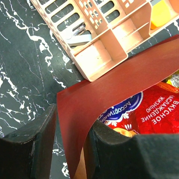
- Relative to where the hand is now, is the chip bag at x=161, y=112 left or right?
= right
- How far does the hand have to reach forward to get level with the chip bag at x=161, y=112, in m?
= 0.042
